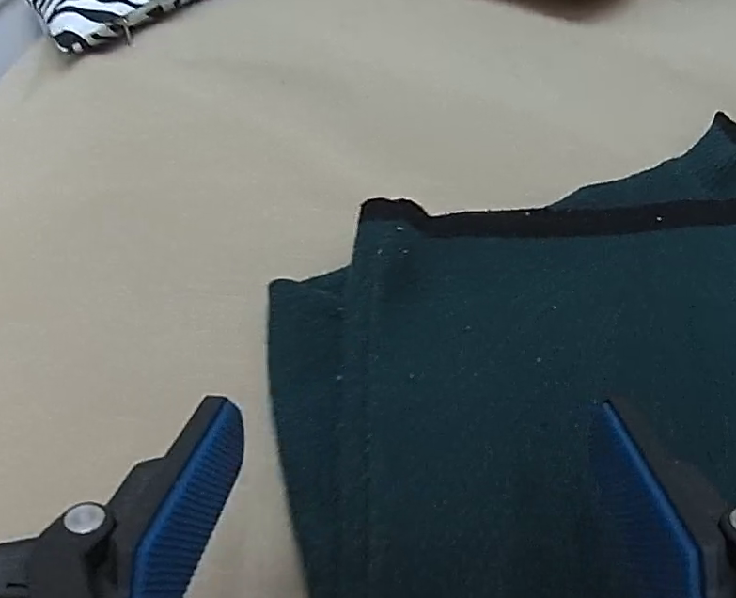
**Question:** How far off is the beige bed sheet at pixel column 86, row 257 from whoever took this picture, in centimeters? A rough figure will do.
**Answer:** I'd say 27 cm.

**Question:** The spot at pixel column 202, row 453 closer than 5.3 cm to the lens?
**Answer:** no

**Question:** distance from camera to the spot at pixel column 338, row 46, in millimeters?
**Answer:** Approximately 380 mm.

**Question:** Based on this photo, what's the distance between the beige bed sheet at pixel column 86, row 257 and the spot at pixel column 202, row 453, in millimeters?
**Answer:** Somewhere around 209 mm.

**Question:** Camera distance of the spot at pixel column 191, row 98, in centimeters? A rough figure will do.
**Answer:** Roughly 36 cm.

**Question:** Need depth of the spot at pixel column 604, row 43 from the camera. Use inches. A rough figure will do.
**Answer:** Looks like 13 in.

